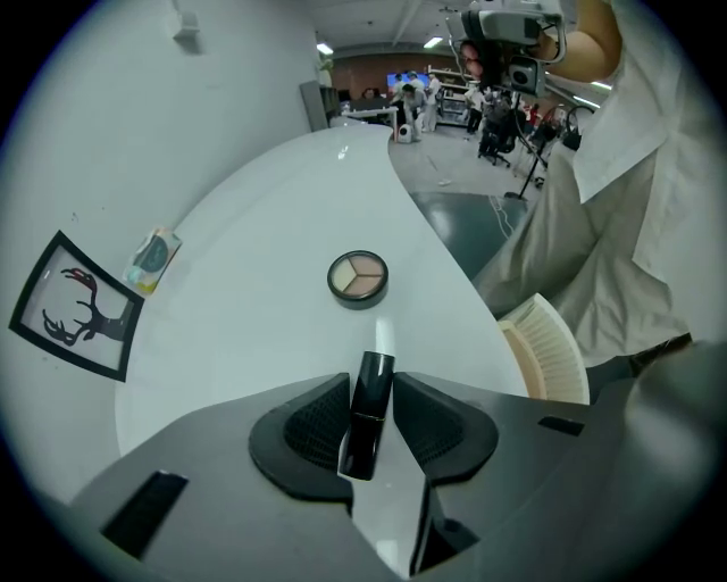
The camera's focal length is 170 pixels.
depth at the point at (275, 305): 14.6 centimetres.
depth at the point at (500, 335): 11.4 centimetres.
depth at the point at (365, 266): 13.9 centimetres.
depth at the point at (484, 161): 221.2 centimetres.
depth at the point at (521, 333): 22.6 centimetres.
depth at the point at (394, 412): 10.8 centimetres.
